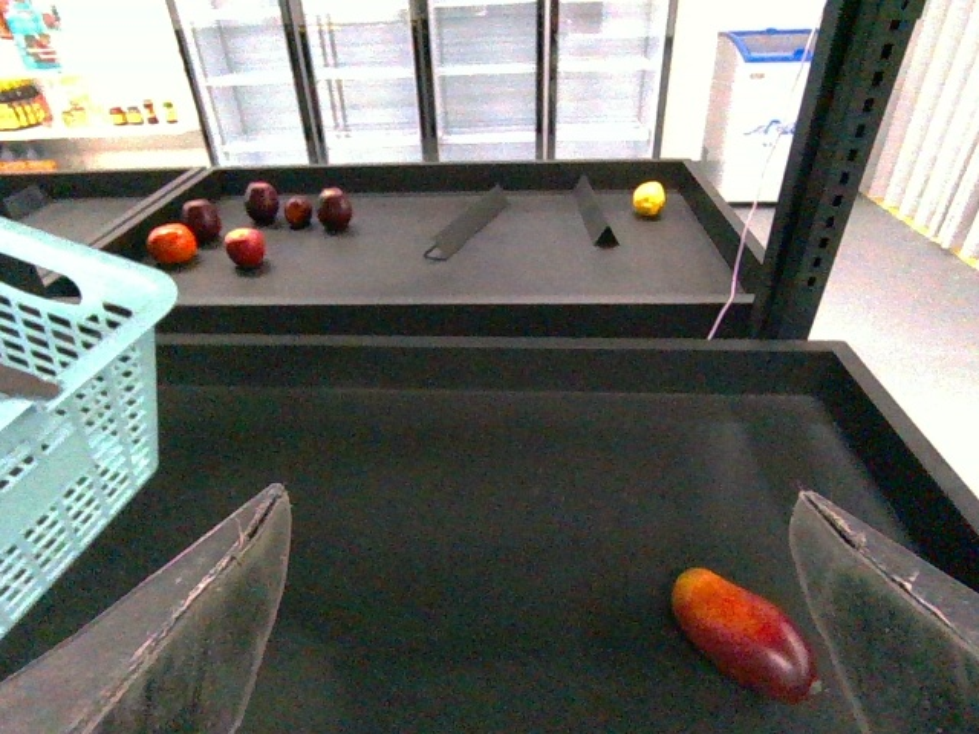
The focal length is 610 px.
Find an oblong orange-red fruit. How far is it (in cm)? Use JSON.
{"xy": [742, 630], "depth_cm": 46.8}
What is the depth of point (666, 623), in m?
0.524
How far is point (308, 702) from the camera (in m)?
0.478
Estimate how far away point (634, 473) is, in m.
0.687
